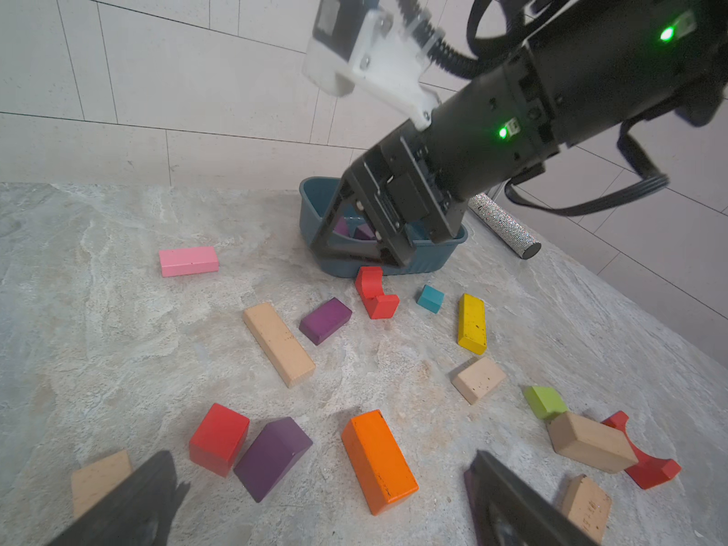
is the orange block seen at [376, 460] nearer to camera compared to the spot at [304, 304] Yes
Camera-to-purple brick seen at [271, 456] range? Roughly is fine. About 203 millimetres
Which is the closer of the two, the spot at [69, 503] or the spot at [161, 427]? The spot at [69, 503]
is the camera less than 160 millimetres away from the yellow block seen at [472, 323] No
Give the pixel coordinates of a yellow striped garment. The camera can't see the yellow striped garment from here.
Distance of the spot at [515, 289] from the lens? Roughly is fine. About 530 millimetres
